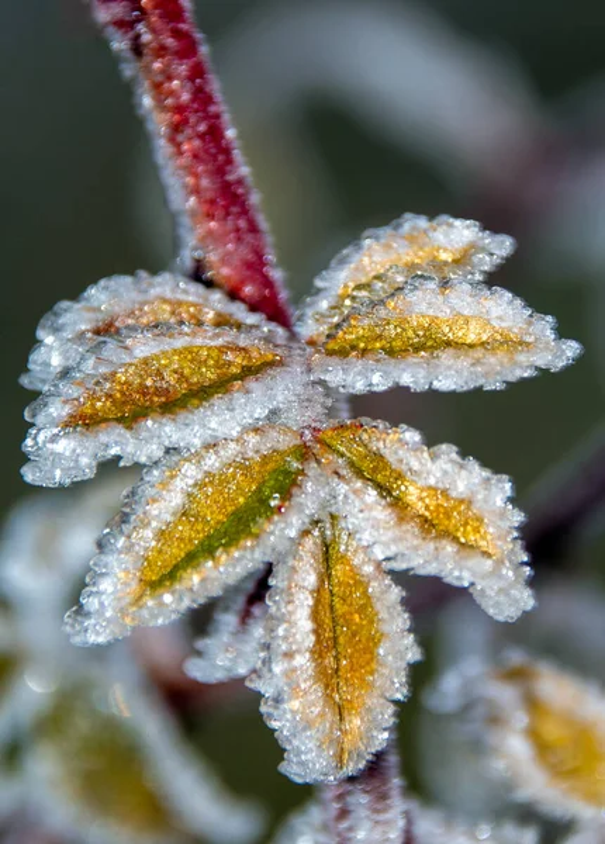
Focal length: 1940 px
Query: I'd like the distance from the camera to the frosted leaf at pixel [159, 397]. Use cm.
Result: 10.4
Query: I'd like the distance from the camera to the yellow leaf at pixel [334, 654]. Use cm.
Result: 10.4
Query: Measure the width of the yellow leaf at pixel [334, 654] from the image. Use cm.
Result: 0.8
